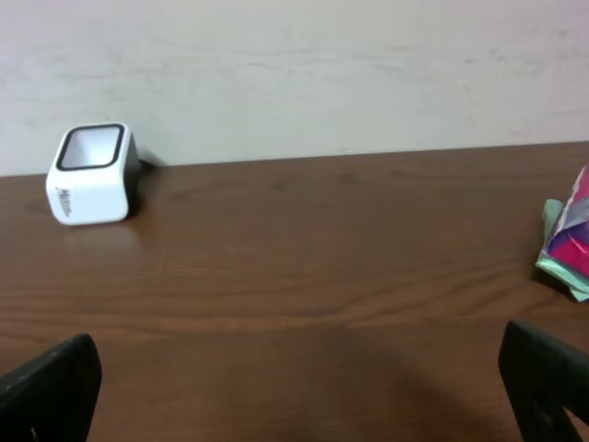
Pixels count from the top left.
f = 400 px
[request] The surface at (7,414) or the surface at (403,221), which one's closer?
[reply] the surface at (7,414)
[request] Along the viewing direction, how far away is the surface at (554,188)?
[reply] 49.7 cm
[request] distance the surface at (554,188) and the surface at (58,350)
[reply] 56.3 cm
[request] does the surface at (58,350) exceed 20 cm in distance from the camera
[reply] no
